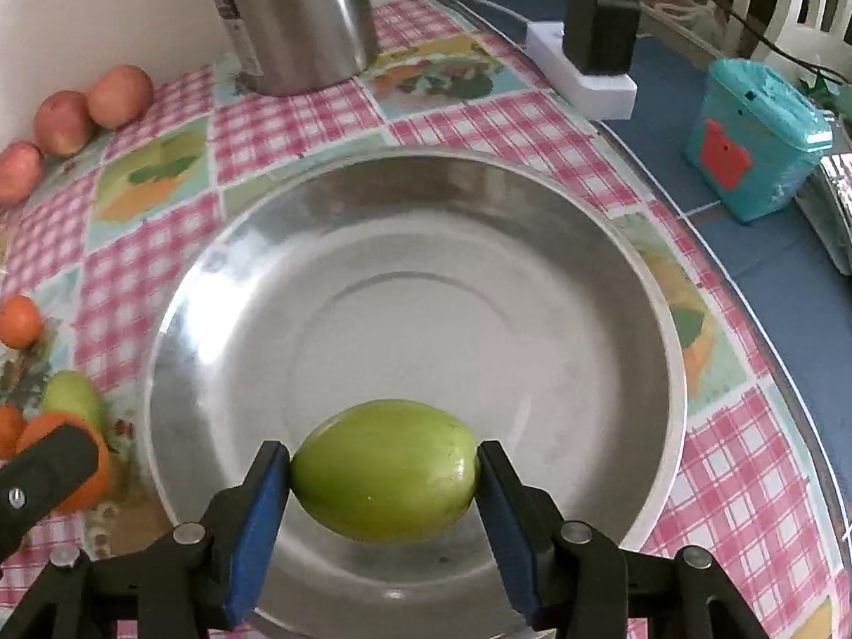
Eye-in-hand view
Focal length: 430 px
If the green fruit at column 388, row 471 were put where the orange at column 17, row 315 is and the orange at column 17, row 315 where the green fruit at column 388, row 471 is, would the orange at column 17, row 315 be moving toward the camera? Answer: Yes.
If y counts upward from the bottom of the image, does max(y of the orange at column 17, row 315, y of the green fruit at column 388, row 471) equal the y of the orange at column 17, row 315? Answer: Yes.
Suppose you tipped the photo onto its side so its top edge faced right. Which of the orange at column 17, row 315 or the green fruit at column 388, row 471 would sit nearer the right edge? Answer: The orange.
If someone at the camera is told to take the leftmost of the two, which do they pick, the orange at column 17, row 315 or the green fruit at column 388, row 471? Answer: The orange.
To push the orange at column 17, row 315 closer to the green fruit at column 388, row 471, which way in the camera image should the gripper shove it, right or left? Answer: Right.
